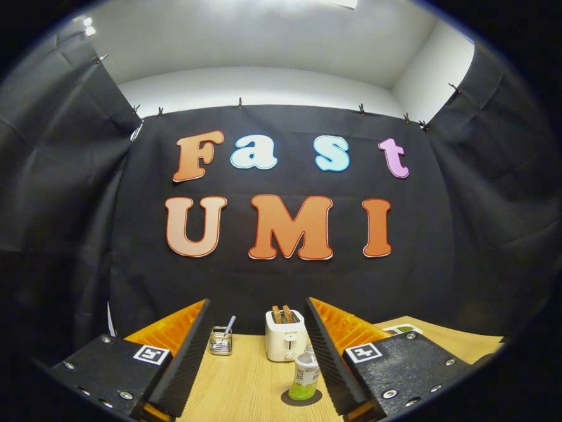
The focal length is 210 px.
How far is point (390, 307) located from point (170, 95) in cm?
242.6

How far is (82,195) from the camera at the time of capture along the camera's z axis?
0.55 metres

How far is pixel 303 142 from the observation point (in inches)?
38.80

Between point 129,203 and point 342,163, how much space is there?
1042 millimetres

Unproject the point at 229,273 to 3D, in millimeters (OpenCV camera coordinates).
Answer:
(-189, 270, 732)

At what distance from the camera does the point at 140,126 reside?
1017 mm

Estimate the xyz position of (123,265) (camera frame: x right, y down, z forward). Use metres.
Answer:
(-0.683, 0.278, 0.691)

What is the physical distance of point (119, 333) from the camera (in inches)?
21.82

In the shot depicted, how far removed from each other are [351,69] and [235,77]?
1398 mm

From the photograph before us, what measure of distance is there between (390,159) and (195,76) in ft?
6.75

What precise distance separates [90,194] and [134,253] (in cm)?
36.6

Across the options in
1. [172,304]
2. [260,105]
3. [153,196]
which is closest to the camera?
[172,304]

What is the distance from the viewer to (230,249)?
2.502 feet

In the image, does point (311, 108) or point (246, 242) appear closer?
point (246, 242)

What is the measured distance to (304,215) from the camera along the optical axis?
2.707ft

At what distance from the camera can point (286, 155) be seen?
94.1cm

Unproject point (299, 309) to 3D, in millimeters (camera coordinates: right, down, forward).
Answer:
(79, 425, 709)

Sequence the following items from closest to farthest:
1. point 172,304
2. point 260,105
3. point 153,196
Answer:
point 172,304
point 153,196
point 260,105

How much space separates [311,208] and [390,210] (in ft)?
1.34

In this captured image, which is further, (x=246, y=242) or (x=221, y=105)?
(x=221, y=105)

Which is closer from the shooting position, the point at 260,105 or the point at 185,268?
the point at 185,268

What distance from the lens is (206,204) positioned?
2.678 ft

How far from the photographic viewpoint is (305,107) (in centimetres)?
112.2
